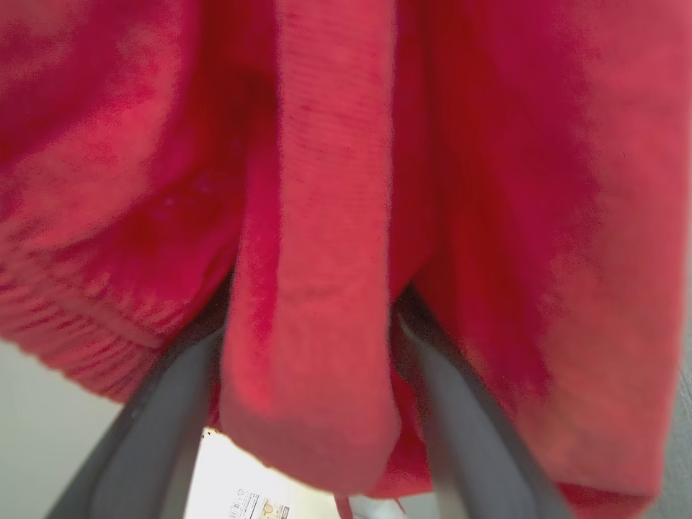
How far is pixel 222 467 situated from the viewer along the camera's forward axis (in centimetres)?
49.9

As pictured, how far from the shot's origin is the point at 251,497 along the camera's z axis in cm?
47.2

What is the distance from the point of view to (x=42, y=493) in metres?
0.468

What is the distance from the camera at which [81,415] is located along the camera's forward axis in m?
0.554

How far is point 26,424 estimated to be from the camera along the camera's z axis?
0.538 metres

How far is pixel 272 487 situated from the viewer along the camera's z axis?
1.574 ft
